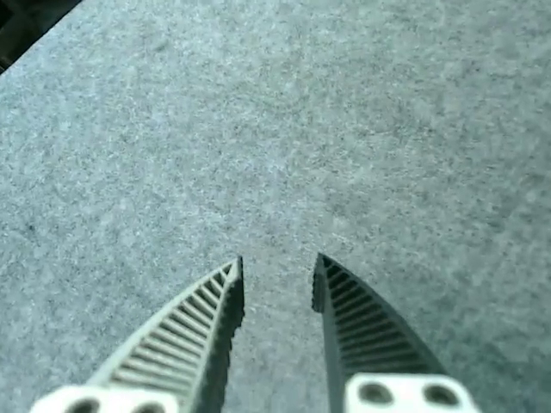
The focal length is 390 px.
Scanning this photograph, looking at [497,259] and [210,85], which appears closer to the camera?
[497,259]

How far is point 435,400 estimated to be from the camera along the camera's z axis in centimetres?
7.5

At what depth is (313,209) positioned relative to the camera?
0.199 m

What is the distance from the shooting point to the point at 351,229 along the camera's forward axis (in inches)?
7.44

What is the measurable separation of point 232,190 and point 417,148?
100 millimetres

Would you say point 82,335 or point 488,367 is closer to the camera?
point 488,367

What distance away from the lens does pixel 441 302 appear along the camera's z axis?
16.5 cm

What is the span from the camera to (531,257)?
0.163 metres

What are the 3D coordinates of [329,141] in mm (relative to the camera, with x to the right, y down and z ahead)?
(30, -36, 214)

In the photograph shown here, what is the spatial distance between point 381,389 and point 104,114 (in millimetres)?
262

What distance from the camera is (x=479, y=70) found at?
207 mm

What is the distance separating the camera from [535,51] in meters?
0.203

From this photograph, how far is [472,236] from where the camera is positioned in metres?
0.173

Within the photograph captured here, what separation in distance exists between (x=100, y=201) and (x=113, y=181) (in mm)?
14

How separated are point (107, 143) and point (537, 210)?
248 millimetres

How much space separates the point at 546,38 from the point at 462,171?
0.302ft

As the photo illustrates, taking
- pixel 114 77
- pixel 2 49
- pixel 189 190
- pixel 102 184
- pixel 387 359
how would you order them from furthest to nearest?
1. pixel 2 49
2. pixel 114 77
3. pixel 102 184
4. pixel 189 190
5. pixel 387 359

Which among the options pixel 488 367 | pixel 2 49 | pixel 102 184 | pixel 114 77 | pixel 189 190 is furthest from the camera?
pixel 2 49

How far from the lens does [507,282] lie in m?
0.161

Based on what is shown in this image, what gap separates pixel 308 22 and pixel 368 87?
7.1 centimetres

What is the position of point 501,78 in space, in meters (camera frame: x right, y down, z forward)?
(0.117, -0.067, 0.201)

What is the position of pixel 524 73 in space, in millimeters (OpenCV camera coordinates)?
(128, -69, 199)

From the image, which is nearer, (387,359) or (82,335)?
(387,359)
